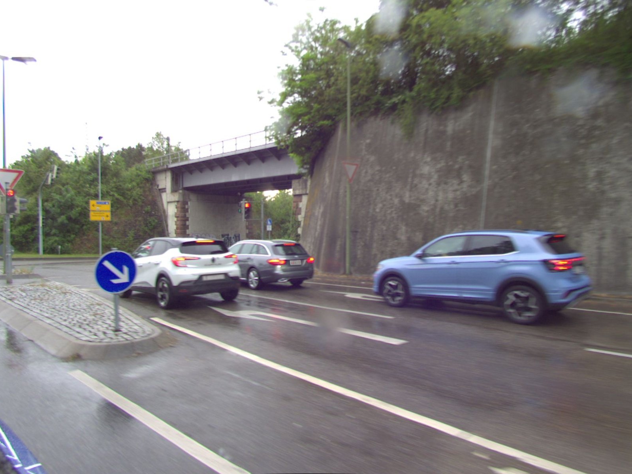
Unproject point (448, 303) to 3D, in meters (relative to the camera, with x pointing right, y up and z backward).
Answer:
(2.48, -1.22, -7.41)

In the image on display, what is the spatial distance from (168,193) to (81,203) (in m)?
7.97

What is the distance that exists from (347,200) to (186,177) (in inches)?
1194

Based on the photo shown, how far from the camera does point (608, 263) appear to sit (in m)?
8.66

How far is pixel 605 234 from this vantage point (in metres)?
8.80

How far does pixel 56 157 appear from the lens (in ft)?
154

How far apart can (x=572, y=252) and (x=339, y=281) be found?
7.97 metres

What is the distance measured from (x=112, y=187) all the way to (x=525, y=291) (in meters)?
40.6

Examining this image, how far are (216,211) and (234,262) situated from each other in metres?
34.7

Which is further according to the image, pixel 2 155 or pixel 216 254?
pixel 2 155

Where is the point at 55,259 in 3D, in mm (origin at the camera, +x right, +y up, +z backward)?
(-21045, -1762, -31736)

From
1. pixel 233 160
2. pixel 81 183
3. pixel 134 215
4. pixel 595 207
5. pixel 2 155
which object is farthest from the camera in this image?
pixel 134 215

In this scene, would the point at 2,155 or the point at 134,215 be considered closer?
the point at 2,155

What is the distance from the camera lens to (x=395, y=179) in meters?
13.2

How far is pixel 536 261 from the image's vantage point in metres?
6.44

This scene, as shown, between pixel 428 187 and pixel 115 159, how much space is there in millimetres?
37427

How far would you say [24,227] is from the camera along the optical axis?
111 feet

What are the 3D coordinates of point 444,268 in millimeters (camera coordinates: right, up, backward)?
(2441, -589, -7529)

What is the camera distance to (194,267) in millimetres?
8270

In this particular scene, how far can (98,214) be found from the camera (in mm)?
34563

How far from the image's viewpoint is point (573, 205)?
9.38 m

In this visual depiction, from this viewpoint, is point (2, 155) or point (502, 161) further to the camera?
point (2, 155)

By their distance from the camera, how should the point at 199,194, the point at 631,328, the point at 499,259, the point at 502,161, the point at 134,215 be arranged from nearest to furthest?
1. the point at 499,259
2. the point at 631,328
3. the point at 502,161
4. the point at 134,215
5. the point at 199,194
